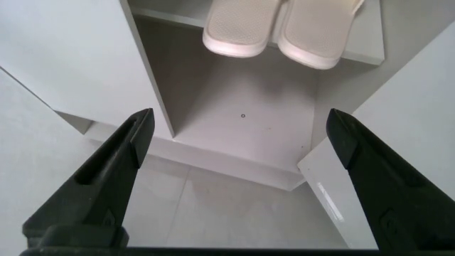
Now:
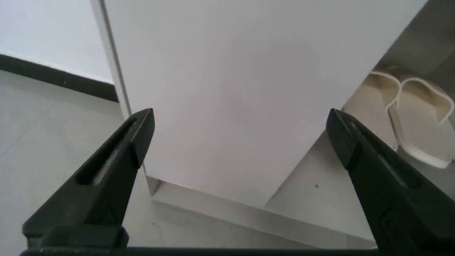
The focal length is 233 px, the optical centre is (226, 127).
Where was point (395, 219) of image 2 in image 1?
on the gripper
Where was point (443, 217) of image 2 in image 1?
on the gripper
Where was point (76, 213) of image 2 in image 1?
on the gripper
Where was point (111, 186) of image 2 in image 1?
on the gripper
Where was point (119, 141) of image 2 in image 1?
on the gripper
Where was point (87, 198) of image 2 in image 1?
on the gripper
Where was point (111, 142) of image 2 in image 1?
on the gripper
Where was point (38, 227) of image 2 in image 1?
on the gripper
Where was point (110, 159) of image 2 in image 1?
on the gripper
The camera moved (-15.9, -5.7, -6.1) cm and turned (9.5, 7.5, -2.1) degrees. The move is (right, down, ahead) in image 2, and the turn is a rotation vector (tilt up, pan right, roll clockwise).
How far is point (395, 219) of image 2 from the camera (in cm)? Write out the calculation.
In image 1: it moves with the camera, so can't triangulate
Estimated depth ≈ 7.3 cm
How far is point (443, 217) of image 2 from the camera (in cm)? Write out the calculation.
In image 1: it moves with the camera, so can't triangulate
Estimated depth ≈ 6.4 cm
